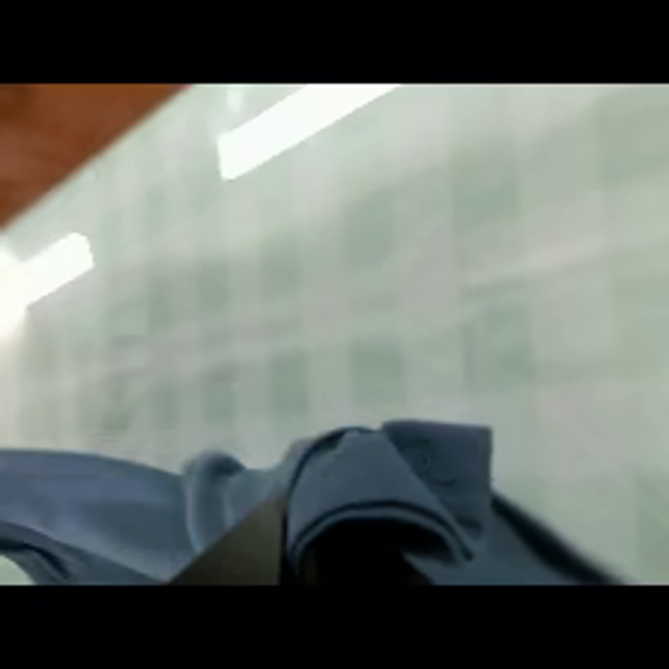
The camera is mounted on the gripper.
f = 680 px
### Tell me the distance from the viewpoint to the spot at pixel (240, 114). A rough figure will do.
505 mm

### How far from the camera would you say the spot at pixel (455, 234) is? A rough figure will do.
364 mm

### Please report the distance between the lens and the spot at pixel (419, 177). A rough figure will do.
384 mm

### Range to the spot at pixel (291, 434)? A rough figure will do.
451 mm

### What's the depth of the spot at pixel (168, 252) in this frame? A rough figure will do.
569 mm

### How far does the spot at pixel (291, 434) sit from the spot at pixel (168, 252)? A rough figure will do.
210 mm

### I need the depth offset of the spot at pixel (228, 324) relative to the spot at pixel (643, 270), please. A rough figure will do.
213 mm

